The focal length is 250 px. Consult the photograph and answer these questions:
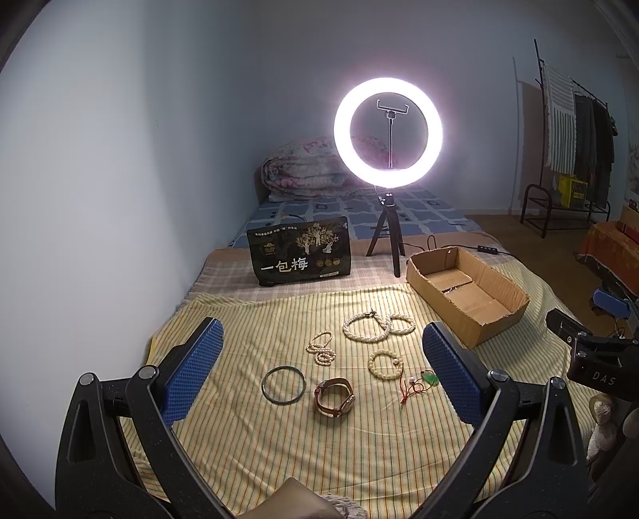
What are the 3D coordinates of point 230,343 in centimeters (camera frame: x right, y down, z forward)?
(-16.9, 17.2, 41.9)

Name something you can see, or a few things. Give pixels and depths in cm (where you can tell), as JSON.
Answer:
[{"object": "small pearl strand", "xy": [320, 348]}, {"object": "yellow striped cloth", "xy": [280, 451], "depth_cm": 24.3}, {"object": "red-cord green pendant", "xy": [419, 384]}, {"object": "brown-strap watch", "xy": [334, 397], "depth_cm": 32.0}, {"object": "black snack bag", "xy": [300, 252], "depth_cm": 58.0}, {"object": "cream bead bracelet", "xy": [385, 364]}]

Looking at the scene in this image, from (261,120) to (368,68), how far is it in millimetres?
843

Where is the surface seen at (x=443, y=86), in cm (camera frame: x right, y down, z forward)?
(94.7, -127.7, 140.8)

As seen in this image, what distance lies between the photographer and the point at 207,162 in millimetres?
726

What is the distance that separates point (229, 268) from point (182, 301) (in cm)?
17.8

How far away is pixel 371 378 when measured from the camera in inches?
13.47

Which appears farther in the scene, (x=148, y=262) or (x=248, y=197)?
(x=248, y=197)

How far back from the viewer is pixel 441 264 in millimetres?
574

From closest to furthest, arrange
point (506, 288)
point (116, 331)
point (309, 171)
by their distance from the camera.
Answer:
1. point (116, 331)
2. point (506, 288)
3. point (309, 171)

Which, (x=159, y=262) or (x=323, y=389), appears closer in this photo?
(x=323, y=389)

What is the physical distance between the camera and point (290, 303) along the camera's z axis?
52.6 cm

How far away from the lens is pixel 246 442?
0.824 feet

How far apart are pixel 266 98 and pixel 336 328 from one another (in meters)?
1.625

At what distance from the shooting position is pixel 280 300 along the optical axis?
525 mm

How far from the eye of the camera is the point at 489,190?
5.904 ft

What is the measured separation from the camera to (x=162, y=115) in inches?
17.75

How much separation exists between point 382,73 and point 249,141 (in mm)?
1081
